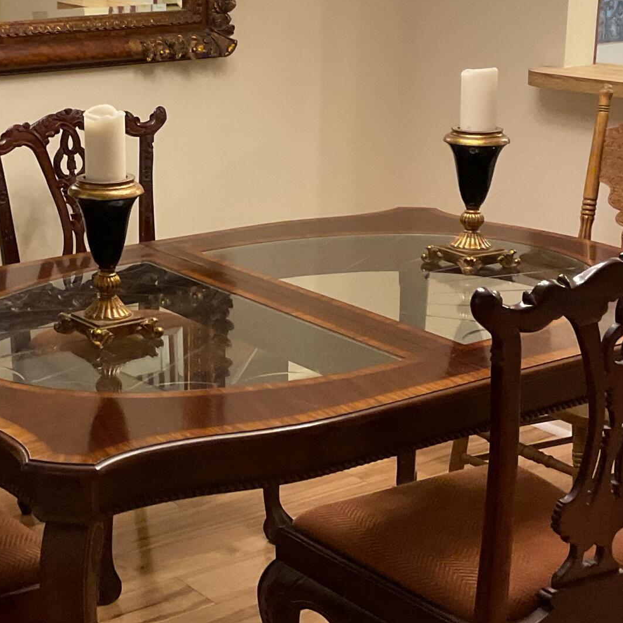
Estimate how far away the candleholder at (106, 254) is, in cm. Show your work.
Opposite edges: (79, 178), (105, 343)
Real span ≈ 30.7 cm
Span in the image = √((105 − 79)² + (343 − 178)²) = 167 px
Focal length ≈ 1470 px
Distance = focal length × real span / span in the image = 1470 × 30.7 / 167 = 270.2 cm
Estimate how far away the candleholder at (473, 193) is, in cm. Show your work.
Opposite edges: (470, 131), (470, 273)
Real span ≈ 30.6 cm
Span in the image = 273 − 131 = 142 px
Distance = focal length × real span / span in the image = 1470 × 30.6 / 142 = 316.8 cm
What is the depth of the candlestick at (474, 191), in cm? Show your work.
Opposite edges: (471, 131), (471, 273)
Real span ≈ 30.6 cm
Span in the image = 273 − 131 = 142 px
Distance = focal length × real span / span in the image = 1470 × 30.6 / 142 = 316.8 cm
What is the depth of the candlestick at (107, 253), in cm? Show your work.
Opposite edges: (80, 178), (106, 343)
Real span ≈ 30.6 cm
Span in the image = √((106 − 80)² + (343 − 178)²) = 167 px
Distance = focal length × real span / span in the image = 1470 × 30.6 / 167 = 269.4 cm
